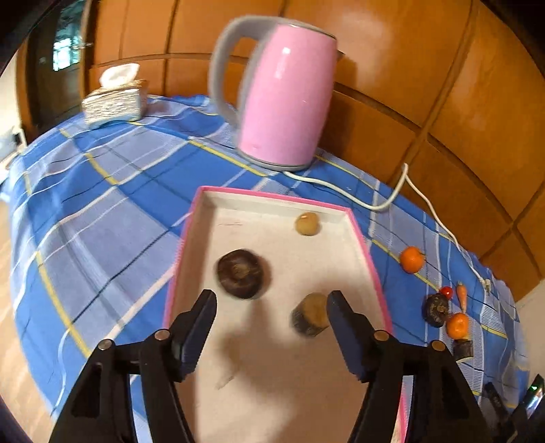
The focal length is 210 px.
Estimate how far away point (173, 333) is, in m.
0.069
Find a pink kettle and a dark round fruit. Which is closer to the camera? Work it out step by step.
Pink kettle: pixel (286, 85), depth ≈ 22.8 cm
Dark round fruit: pixel (239, 271), depth ≈ 17.3 cm
Comparison: 17.3 < 22.8
Answer: dark round fruit
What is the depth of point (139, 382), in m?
0.110
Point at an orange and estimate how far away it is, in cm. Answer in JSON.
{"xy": [411, 259], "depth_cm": 24.9}
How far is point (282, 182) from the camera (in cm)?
30.8
